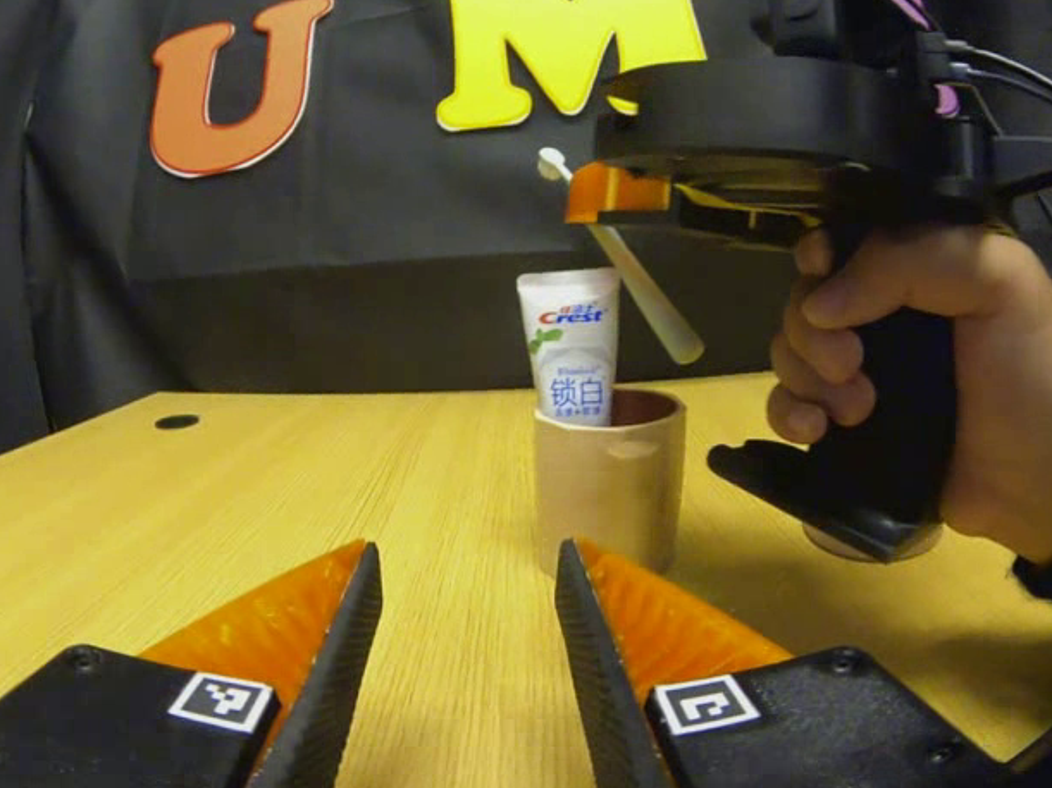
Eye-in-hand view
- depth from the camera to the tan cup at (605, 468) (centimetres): 22
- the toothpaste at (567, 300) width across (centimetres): 4
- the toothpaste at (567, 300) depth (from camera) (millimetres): 228
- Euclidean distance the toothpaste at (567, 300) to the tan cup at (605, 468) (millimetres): 83
